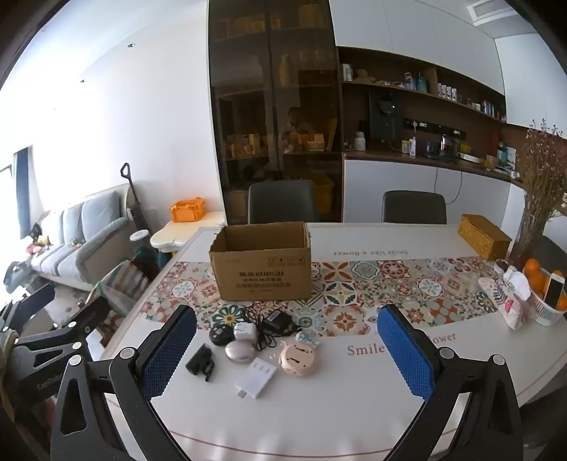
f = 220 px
### Estimate the camera's range to the black disc.
A) 11.4in B) 16.6in
B

### dist the black disc at pixel (220, 335) to the matte black oblong gadget at pixel (200, 361)?
A) 3.0in B) 2.0in
A

### Not the length, the width: how wide is the open corrugated cardboard box?
A) 4.7in B) 9.2in C) 2.4in
B

### How far back from the lens is the open corrugated cardboard box?
A) 19.4in B) 11.2in
A

### Tell me the distance between the open corrugated cardboard box at pixel (262, 271) and the flat white rectangular hub at pixel (255, 381).
A) 9.6in B) 14.4in
A

### Farther one, the flat white rectangular hub or the white cube charger?
A) the flat white rectangular hub B) the white cube charger
B

